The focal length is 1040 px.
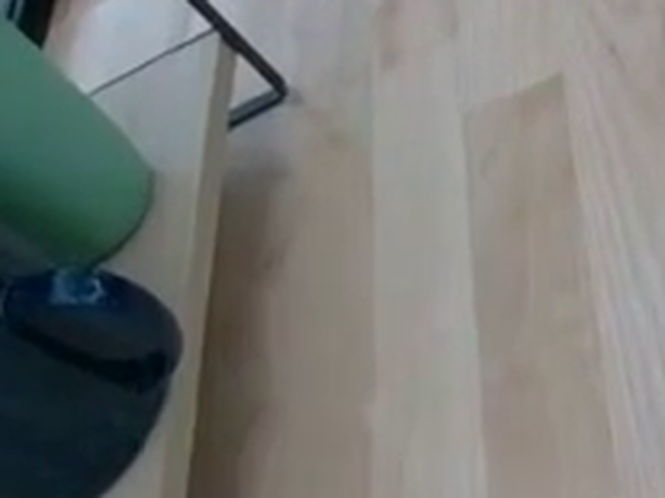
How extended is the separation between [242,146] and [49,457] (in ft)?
0.705

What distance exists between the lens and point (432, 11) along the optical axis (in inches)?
20.08

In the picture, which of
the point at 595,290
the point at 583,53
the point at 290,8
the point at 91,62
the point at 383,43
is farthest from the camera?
the point at 91,62

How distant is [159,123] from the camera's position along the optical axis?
505mm

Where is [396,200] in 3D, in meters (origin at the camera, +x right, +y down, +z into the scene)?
(0.028, -0.020, 0.451)

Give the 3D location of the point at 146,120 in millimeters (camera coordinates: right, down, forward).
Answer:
(-78, -56, 514)

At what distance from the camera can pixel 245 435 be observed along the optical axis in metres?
0.430

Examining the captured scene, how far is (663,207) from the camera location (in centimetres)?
35.9

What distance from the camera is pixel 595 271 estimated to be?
363 mm

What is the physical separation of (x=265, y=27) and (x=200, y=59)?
89 mm

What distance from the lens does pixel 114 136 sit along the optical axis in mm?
467

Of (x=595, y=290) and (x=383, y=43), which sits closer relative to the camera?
(x=595, y=290)

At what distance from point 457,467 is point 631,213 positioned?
110 mm

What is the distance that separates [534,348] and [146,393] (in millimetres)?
137

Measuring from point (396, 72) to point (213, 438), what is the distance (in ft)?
0.608

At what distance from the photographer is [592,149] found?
15.55 inches

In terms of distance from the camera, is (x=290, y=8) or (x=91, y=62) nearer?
(x=290, y=8)

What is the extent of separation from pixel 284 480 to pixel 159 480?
0.160 feet

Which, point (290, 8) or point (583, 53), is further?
point (290, 8)

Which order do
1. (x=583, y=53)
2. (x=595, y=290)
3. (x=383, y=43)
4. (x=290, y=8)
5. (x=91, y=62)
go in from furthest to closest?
(x=91, y=62) > (x=290, y=8) > (x=383, y=43) > (x=583, y=53) > (x=595, y=290)

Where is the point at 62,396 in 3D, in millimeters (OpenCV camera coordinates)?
(-85, 49, 370)

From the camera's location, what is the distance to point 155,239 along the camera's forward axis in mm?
457

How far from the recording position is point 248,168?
53.2 cm
